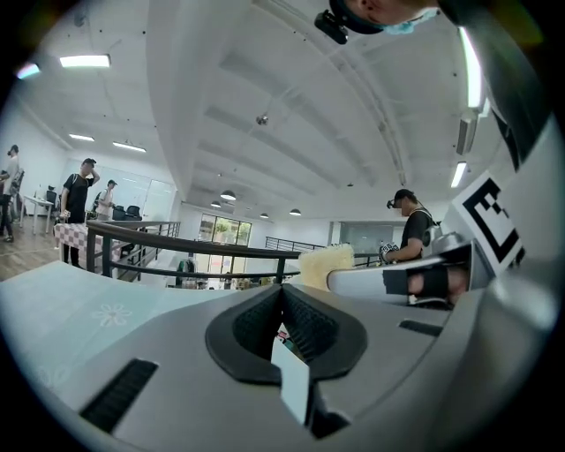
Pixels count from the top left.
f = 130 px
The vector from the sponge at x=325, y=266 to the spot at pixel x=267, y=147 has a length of 4.10m.
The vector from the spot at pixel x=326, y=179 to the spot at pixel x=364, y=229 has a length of 2.67m.
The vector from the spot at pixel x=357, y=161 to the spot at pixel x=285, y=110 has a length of 2.45m.
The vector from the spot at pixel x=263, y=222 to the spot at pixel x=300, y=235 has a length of 1.98m.
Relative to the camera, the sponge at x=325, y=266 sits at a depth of 0.14m.
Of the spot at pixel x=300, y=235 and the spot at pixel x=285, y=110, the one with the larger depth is the spot at pixel x=300, y=235.
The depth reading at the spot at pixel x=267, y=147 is 3.58m.
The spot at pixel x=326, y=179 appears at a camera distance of 4.75m.
